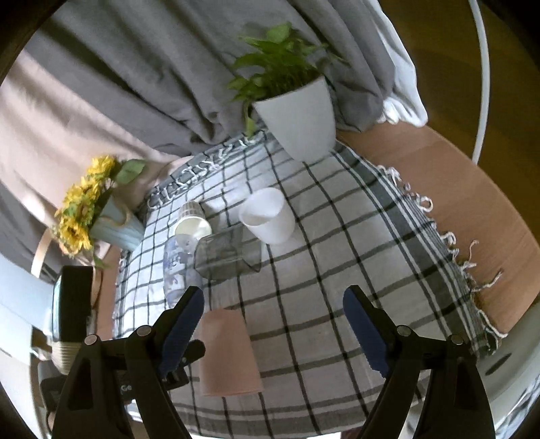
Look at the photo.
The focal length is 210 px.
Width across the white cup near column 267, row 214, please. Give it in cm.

8.2 cm

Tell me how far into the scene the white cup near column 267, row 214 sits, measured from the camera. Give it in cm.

28.1 cm

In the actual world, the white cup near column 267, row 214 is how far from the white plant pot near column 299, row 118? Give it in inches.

6.6 in

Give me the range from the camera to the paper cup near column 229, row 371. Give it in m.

0.178 m

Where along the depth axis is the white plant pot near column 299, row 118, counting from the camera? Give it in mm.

298 mm

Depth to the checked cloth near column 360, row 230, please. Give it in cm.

26.4 cm

